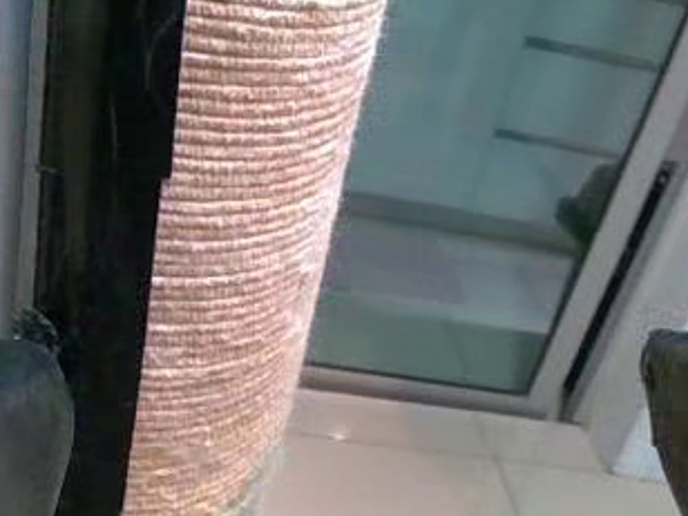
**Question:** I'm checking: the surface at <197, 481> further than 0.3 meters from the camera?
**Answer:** no

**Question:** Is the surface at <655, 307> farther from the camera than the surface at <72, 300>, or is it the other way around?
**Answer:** surface at <655, 307>

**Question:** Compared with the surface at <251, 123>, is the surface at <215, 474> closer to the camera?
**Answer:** no

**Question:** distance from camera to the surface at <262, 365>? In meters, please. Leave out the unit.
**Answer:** 0.109

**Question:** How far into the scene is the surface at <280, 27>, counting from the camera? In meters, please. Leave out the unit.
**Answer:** 0.088

